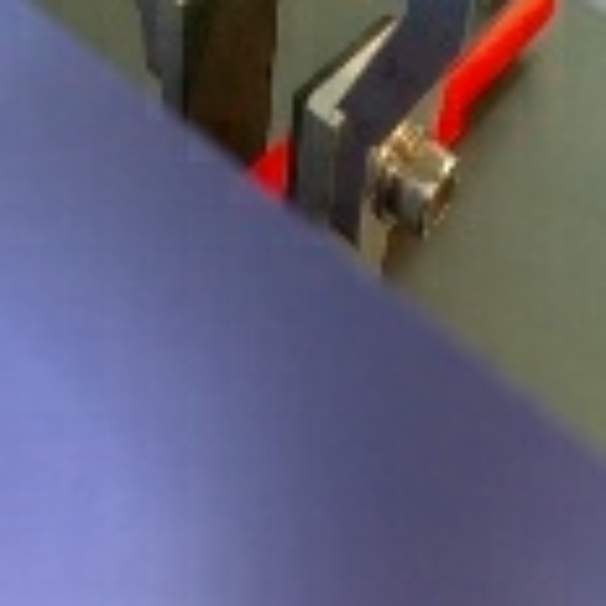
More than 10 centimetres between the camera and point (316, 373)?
no
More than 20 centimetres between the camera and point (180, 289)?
no
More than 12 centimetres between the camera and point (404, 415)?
no
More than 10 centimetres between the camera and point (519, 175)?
yes
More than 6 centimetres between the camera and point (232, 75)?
yes
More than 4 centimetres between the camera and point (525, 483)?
yes
